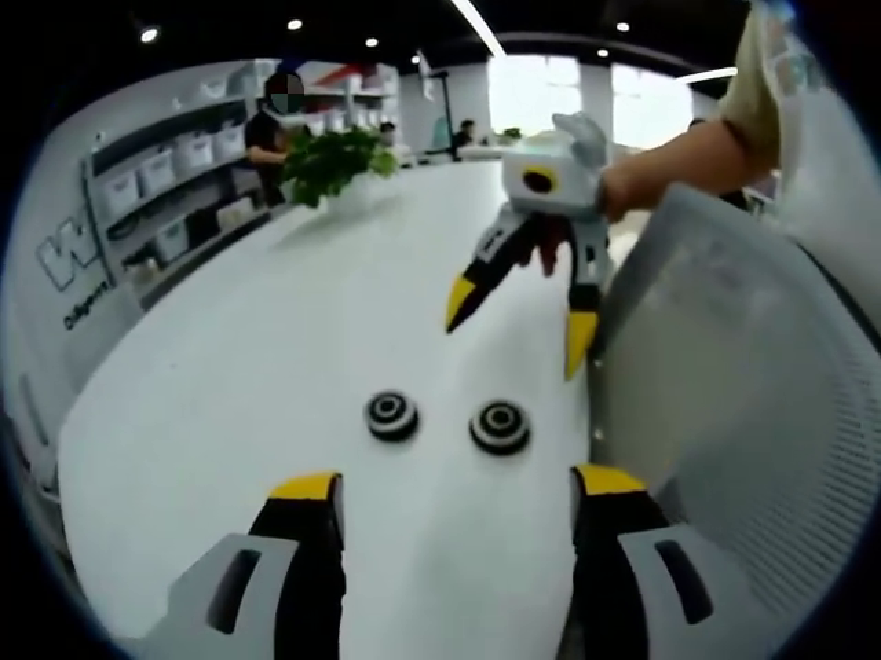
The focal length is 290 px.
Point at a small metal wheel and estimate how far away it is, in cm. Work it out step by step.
Location: (500, 425)
Edge pixels: (481, 449), (521, 409)
Size in pixels = √((521 - 481)² + (449 - 409)²) = 57 px
Real size ≈ 4.1 cm
Distance = focal length · real size / size in pixels = 290 · 4.1 / 57 = 20.9 cm
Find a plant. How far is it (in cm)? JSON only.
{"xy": [322, 164], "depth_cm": 62.0}
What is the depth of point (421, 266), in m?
0.457
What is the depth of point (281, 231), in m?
0.838
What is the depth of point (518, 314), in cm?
33.3
